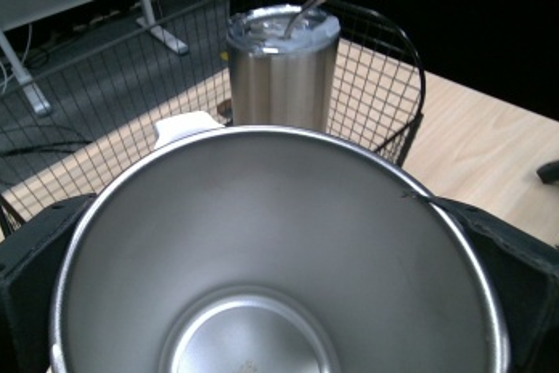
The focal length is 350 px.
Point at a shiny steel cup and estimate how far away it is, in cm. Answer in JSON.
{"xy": [281, 68], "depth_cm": 25.1}
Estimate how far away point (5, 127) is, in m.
1.470
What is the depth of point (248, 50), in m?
0.251
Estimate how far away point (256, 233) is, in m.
0.105
